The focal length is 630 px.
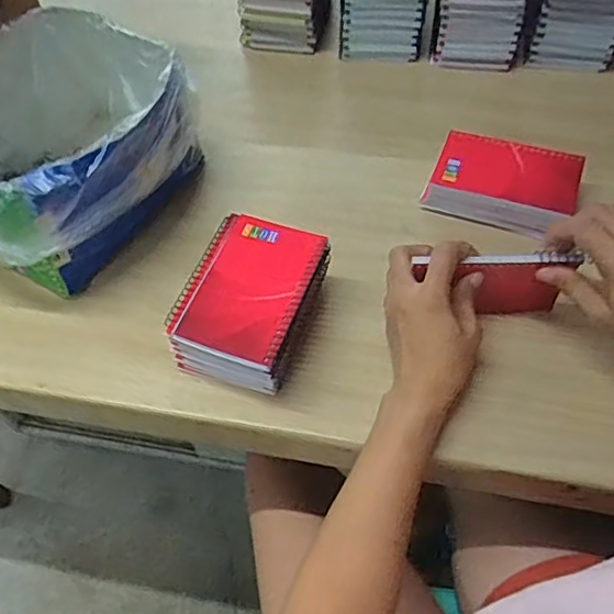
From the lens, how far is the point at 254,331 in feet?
1.631

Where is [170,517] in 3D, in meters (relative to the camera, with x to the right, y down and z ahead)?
(-0.316, 0.487, 1.453)

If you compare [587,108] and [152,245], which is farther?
[587,108]

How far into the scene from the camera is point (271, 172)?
2.347 ft

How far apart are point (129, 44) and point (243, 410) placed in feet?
1.231

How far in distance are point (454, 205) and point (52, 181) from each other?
39.2 cm

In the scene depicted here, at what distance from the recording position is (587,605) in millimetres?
304

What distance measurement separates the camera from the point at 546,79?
2.691ft

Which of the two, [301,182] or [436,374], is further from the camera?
[301,182]

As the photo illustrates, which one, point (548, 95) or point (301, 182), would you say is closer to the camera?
point (301, 182)

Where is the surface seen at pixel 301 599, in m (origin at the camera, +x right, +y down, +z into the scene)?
(-0.004, 0.185, 0.403)

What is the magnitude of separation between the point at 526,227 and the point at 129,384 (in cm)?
41.8

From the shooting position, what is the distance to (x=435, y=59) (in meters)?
0.823

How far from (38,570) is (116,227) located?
1.111 m

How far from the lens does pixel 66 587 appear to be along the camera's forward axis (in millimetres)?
1394

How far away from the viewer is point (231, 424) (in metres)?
0.540

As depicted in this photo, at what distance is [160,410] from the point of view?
0.548 meters

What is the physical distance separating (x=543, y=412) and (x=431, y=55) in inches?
19.84

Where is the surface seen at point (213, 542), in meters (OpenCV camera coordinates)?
(-0.212, 0.530, 1.424)

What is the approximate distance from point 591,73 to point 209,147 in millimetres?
504

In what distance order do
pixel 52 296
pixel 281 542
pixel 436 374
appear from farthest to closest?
1. pixel 281 542
2. pixel 52 296
3. pixel 436 374

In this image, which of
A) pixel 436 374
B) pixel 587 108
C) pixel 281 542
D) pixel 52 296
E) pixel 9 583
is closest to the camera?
pixel 436 374

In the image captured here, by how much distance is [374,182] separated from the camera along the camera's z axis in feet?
2.309
